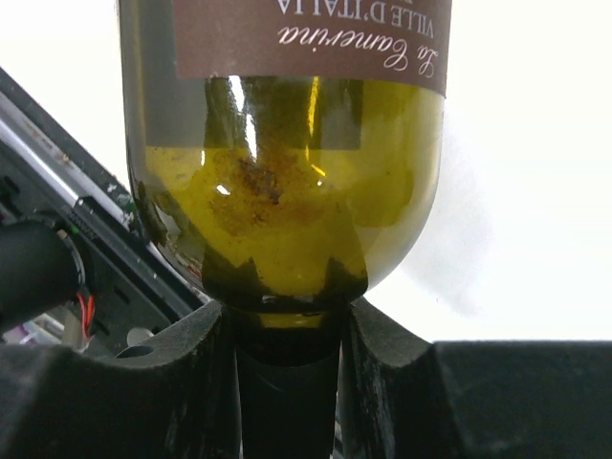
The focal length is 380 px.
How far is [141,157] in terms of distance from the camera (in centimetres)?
8.0

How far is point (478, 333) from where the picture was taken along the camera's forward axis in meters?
0.184

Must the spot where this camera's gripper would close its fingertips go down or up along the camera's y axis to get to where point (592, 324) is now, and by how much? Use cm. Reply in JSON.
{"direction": "down", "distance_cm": 2.2}

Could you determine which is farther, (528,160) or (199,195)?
(528,160)

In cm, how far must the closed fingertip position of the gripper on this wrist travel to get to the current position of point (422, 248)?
7.0

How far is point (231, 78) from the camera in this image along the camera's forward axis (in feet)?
0.217

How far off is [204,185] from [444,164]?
0.125 meters

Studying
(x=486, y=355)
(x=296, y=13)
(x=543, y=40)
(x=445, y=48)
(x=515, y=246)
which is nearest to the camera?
(x=486, y=355)

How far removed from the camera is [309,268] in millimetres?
79

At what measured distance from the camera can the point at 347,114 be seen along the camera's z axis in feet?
0.231

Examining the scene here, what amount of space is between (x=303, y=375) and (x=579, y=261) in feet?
0.440

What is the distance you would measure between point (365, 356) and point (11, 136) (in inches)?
11.80

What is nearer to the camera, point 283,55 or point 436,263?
point 283,55

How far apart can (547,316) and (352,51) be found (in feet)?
0.531

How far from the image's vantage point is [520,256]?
167mm

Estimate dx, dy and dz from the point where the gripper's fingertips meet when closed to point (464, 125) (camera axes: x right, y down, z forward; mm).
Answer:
(73, -65, 10)

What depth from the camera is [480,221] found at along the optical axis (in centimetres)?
16.8

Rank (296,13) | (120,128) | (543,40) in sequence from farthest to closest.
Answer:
(120,128) → (543,40) → (296,13)

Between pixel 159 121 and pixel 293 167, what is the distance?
0.095ft

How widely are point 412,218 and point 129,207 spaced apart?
226mm

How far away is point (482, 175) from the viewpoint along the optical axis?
16.3 cm

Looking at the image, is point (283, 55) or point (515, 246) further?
point (515, 246)

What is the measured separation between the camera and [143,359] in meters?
0.069

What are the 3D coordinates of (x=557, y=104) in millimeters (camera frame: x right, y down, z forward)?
(98, -50, 146)

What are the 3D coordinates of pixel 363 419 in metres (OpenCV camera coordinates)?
(0.011, 0.039, 0.077)

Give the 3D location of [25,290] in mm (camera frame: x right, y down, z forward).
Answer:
(-170, 35, 223)

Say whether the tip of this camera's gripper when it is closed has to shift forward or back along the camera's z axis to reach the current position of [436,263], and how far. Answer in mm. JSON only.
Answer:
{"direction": "forward", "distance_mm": 32}
